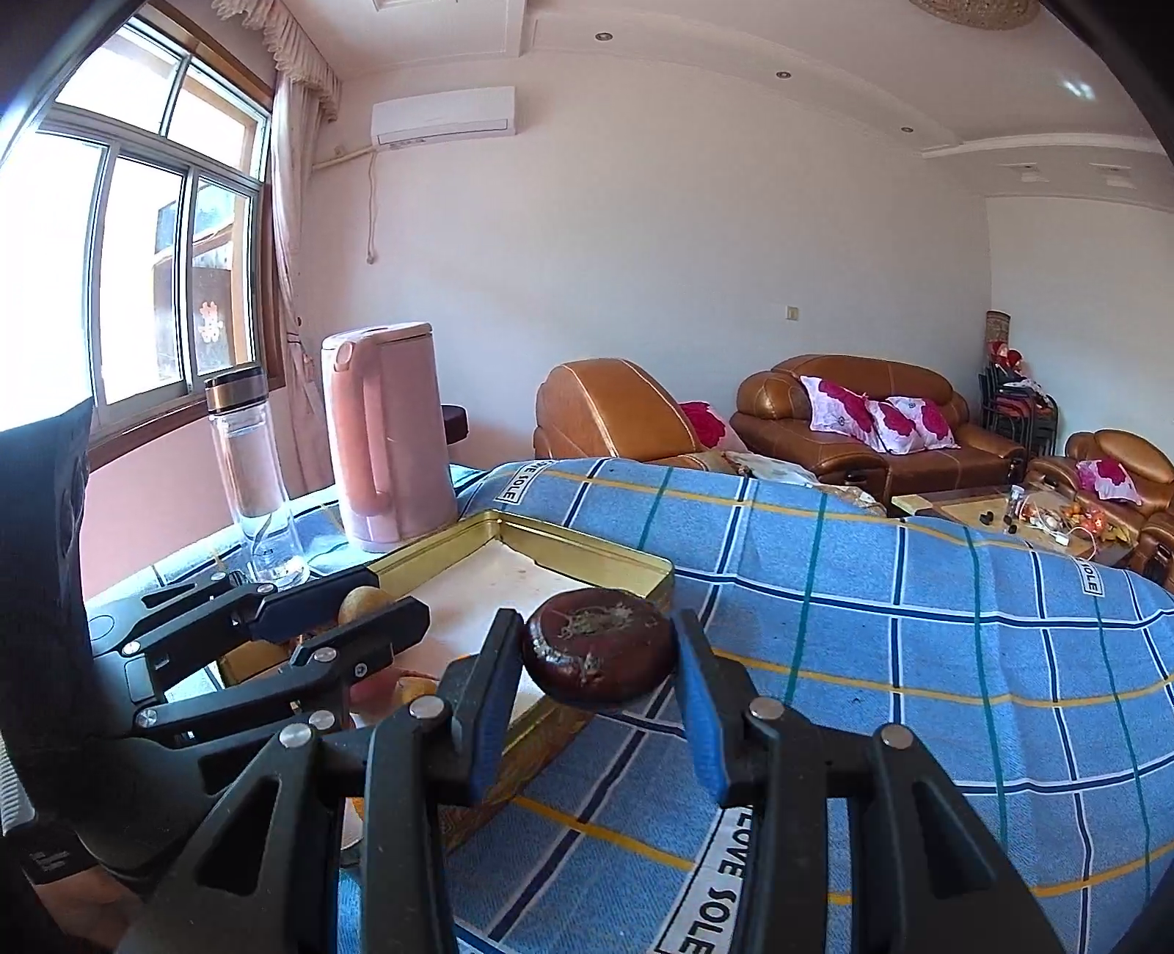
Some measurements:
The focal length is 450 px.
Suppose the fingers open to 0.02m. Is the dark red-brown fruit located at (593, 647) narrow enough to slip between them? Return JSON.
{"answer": false}
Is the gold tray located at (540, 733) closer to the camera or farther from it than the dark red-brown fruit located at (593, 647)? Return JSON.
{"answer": "farther"}
